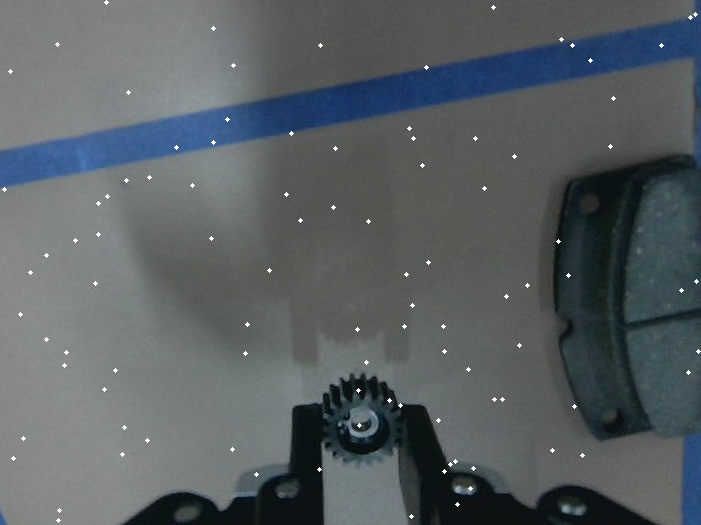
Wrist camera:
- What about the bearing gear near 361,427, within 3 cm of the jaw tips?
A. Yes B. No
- A. Yes
